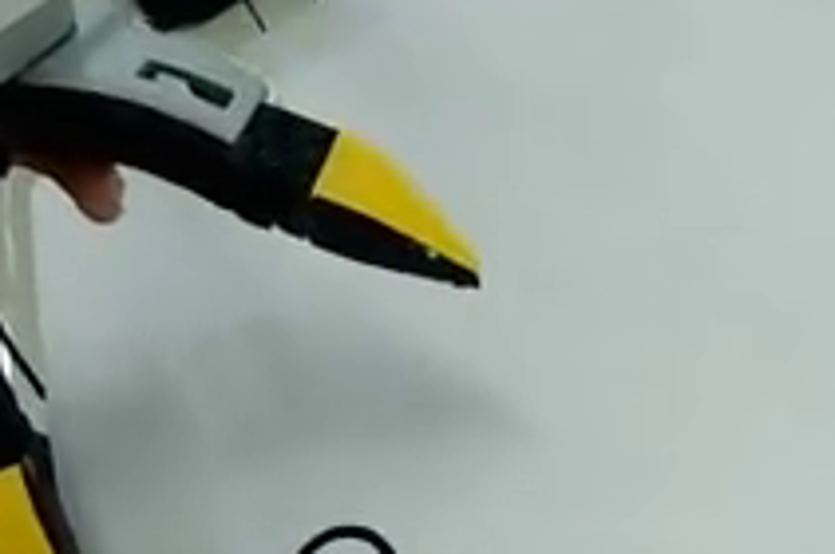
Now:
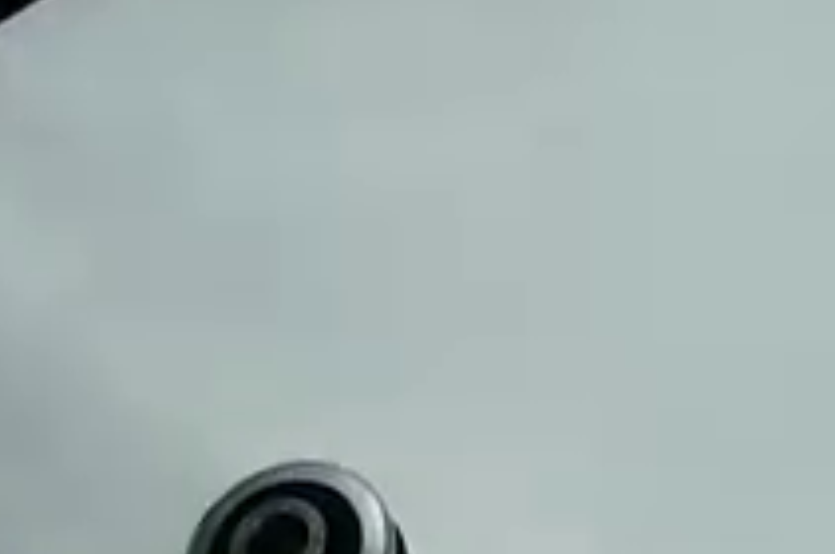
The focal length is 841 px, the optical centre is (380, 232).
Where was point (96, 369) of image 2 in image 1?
[644, 412]
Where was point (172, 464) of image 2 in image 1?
[770, 547]
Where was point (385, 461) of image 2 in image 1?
out of view
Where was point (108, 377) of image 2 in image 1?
[663, 424]
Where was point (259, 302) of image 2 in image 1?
out of view
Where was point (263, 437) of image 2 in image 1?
out of view
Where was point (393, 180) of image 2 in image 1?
out of view
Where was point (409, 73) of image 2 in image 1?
out of view
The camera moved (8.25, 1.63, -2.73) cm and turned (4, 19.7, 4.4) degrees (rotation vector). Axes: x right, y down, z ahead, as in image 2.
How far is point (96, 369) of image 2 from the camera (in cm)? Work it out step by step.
Match in image 1: (644, 412)
Lens distortion: too large to triangulate
Depth ~ 23.5 cm
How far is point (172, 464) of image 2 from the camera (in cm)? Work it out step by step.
Match in image 1: (770, 547)
Lens distortion: too large to triangulate
Depth ~ 19.7 cm
